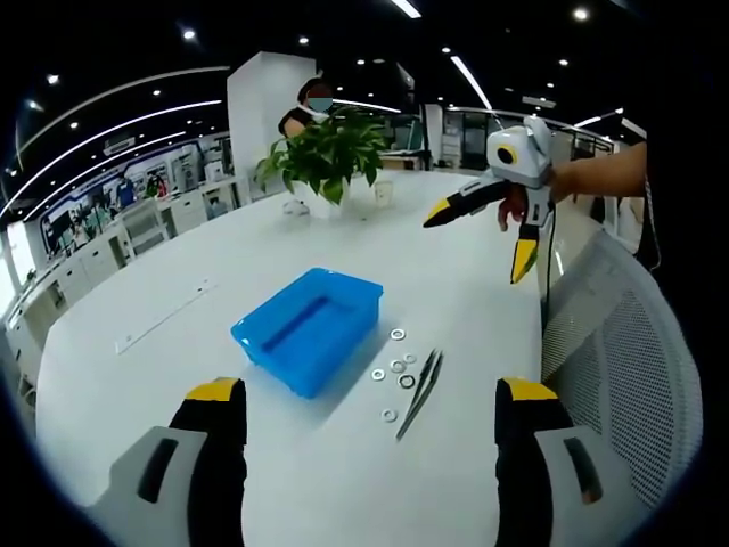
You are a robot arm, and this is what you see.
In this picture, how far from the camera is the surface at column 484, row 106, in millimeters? 4088 millimeters
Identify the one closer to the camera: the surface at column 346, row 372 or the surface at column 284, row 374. The surface at column 284, row 374
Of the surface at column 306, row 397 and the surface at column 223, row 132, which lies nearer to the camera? The surface at column 306, row 397
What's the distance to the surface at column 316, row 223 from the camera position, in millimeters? 697 millimeters
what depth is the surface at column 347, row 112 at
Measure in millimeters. 574 millimeters
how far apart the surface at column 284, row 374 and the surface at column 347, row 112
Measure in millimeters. 671 millimeters
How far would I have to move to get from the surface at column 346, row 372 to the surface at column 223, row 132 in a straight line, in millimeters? 4894 millimeters
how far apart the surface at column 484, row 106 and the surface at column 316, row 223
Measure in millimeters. 5778 millimeters
